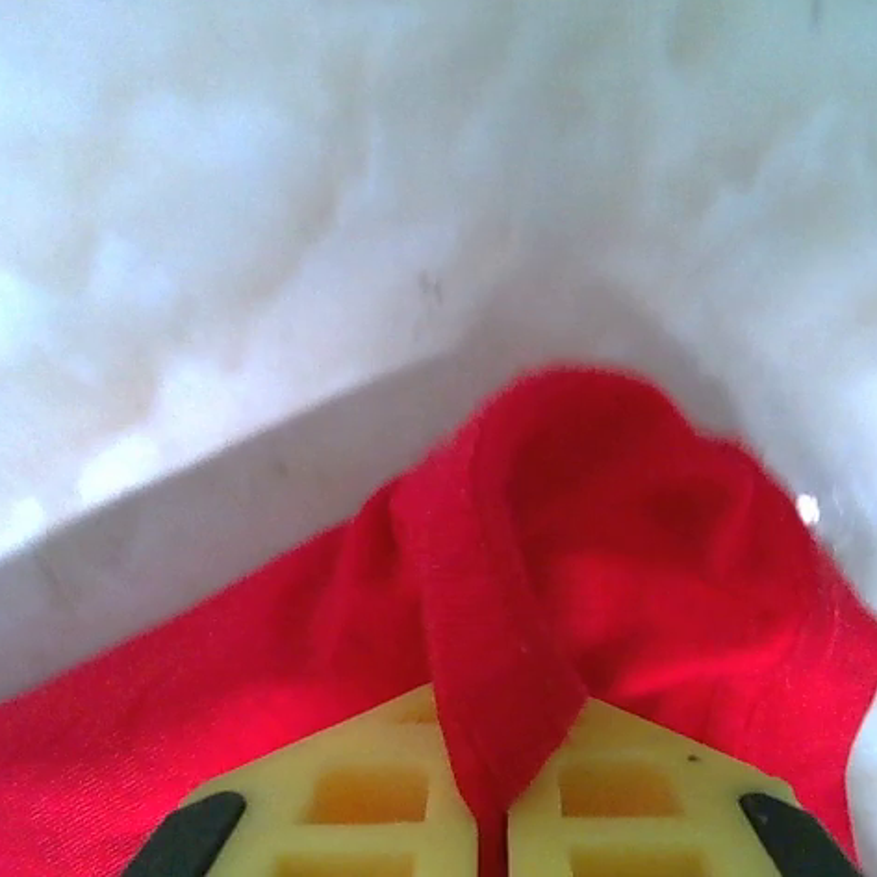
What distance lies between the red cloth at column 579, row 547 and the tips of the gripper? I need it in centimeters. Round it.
My estimate: 3 cm.
